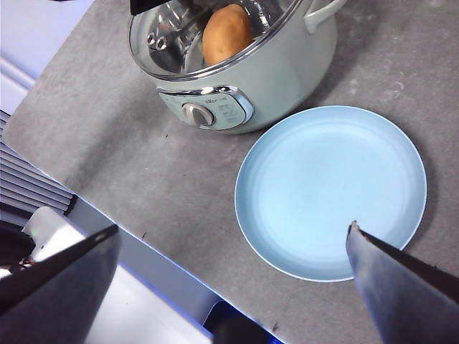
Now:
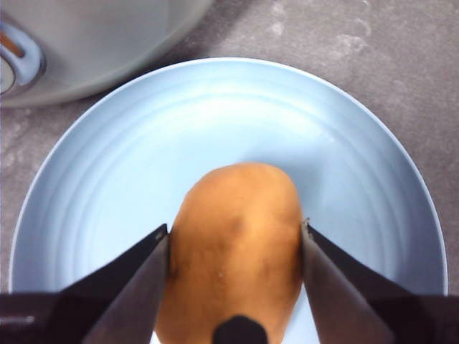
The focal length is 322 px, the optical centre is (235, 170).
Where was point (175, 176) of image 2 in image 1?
[300, 160]
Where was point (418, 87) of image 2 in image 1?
[429, 112]
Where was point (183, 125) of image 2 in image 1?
[305, 137]
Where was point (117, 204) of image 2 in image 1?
[275, 173]
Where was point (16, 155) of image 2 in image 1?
[232, 156]
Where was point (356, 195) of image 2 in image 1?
[390, 164]
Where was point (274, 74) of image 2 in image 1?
[347, 111]
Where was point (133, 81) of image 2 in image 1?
[284, 119]
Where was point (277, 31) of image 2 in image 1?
[353, 92]
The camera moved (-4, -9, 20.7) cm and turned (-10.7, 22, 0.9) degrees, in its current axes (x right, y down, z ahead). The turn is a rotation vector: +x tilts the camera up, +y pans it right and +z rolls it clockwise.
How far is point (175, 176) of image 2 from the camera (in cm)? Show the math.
In image 1: (300, 160)
Lens distortion: small
Without the rotation = (300, 160) rotated by (10.7, -22, -0.9) degrees = (174, 98)
Parallax in y = 98 - 176 = -78 px
Pixels from centre = 98 - 170 = -72 px
Depth = (focal length * move down - pixels from centre * move ahead) / parallax = (322 * (-9) - (-72) * 20.7) / (-78) = (-2898 - (-1490.4)) / (-78) = -1407.6 / (-78) = 18.0 cm
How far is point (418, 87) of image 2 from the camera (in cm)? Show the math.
In image 1: (429, 112)
Lens distortion: small
Without the rotation = (429, 112) rotated by (10.7, -22, -0.9) degrees = (290, 57)
Parallax in x = 290 - 418 = -128 px
Pixels from centre = 290 - 235 = 55 px
Depth = (focal length * move right - pixels from centre * move ahead) / parallax = (322 * (-4) - 55 * 20.7) / (-128) = (-1288 - 1138.5) / (-128) = -2426.5 / (-128) = 19.0 cm
